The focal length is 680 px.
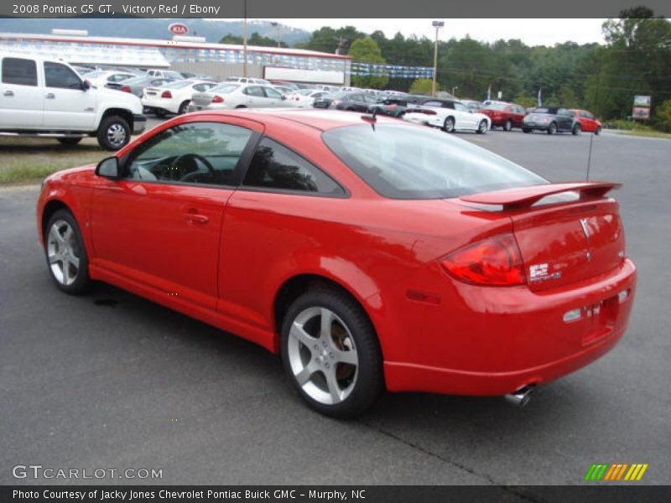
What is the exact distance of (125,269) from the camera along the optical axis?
4.79 m

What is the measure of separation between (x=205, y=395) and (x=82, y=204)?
2.11m

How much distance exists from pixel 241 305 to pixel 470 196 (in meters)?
1.46

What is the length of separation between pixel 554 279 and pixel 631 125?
253 feet

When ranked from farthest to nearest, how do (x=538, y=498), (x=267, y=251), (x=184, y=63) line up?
1. (x=184, y=63)
2. (x=267, y=251)
3. (x=538, y=498)

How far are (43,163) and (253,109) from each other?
9844 millimetres

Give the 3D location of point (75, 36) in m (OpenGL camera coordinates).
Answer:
(-25.16, 20.85, -66.38)

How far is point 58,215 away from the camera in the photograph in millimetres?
5434

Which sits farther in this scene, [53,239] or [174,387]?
[53,239]

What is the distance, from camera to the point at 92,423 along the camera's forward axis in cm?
341

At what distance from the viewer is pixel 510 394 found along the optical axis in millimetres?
3232

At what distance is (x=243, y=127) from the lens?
422 centimetres

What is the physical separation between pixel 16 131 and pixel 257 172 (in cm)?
1149

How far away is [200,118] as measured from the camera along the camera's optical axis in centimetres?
455

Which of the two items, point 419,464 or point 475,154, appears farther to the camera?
point 475,154

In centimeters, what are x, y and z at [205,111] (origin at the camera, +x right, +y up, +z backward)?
(-88, 95, -465)

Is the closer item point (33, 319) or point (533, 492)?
point (533, 492)

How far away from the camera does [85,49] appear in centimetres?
6091

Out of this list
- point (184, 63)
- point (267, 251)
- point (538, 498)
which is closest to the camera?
point (538, 498)

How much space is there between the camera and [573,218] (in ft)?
11.1

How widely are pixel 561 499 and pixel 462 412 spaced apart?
0.86 metres

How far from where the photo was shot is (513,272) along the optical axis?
3.08m

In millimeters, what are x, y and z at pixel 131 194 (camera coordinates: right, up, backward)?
(-1391, 391, -4664)
